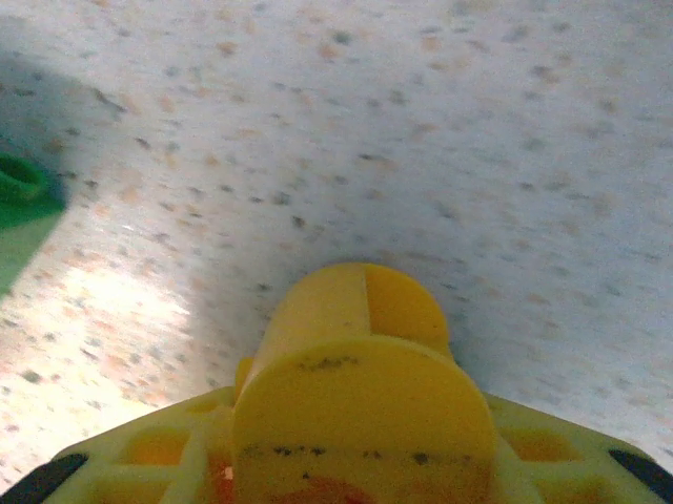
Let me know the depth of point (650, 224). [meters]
0.086
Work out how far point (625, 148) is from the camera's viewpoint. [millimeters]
81
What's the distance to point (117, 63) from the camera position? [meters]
0.075
